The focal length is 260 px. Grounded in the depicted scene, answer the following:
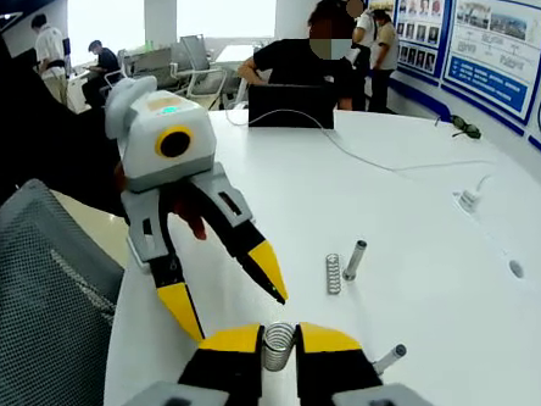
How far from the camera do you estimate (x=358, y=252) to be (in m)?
0.26

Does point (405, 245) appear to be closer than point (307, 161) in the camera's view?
Yes

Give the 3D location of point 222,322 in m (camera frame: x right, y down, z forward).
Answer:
(-0.050, 0.122, 0.240)

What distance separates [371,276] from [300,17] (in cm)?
476.2

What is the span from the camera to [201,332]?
0.495ft

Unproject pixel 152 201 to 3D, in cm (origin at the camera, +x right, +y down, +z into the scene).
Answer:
(-9.2, -0.1, 18.6)

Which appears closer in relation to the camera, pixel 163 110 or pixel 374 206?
pixel 163 110

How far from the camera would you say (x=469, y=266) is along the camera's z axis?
0.956 ft

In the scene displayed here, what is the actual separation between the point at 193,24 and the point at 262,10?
1.22 m

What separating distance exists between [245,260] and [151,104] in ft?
0.44

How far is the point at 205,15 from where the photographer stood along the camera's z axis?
11.293 feet

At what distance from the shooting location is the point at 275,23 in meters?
3.70

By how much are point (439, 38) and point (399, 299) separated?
311.5cm

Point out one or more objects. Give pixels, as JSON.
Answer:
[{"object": "spring", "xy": [277, 348]}]

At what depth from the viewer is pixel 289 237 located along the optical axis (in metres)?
0.34

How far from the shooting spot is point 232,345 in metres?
0.08

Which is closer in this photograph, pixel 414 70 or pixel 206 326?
pixel 206 326

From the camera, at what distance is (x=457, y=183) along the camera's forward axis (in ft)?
1.55
